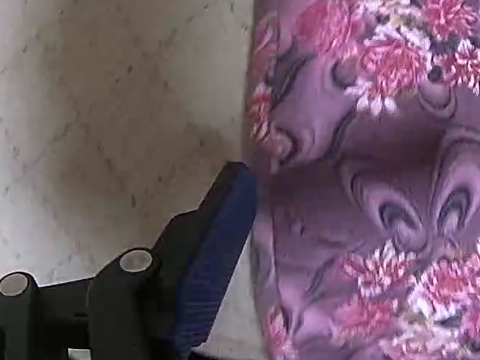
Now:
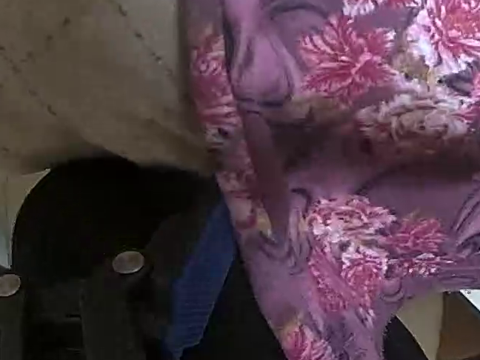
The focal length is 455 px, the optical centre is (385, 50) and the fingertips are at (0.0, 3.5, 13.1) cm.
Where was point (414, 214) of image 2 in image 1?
out of view
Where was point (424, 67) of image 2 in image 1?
[422, 316]
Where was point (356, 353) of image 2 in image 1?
out of view
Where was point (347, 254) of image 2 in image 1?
out of view
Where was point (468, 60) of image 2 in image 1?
[457, 307]
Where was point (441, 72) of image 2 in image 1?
[436, 317]
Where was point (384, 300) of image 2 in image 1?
out of view
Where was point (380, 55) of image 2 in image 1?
[389, 313]
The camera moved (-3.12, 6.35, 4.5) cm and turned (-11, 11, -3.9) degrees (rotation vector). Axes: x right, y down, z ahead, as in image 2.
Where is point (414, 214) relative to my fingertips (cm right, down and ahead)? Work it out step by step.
Same point in image 1: out of view, so can't triangulate
Estimated depth ~ 13.4 cm
Right of the camera ~ 0.9 cm
Down from the camera ~ 5.1 cm
Offset = (right, down, depth) - fingertips = (0.9, 5.1, 13.4) - (0.0, 3.5, 13.1) = (0.9, 1.6, 0.3) cm
Between the fingers? maybe
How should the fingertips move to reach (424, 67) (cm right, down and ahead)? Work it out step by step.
Same point in image 1: (422, 316)
Lens distortion: too large to triangulate
Estimated depth ~ 11.8 cm
Right of the camera = (x - centre x) * depth / focal length = (424 - 385) * 11.8 / 455 = 1.0 cm
Down from the camera = (y - centre y) * depth / focal length = (67 - 50) * 11.8 / 455 = 0.4 cm
Offset = (right, down, depth) - fingertips = (1.0, 0.4, 11.8) - (0.0, 3.5, 13.1) = (1.0, -3.1, -1.3) cm
Between the fingers? no
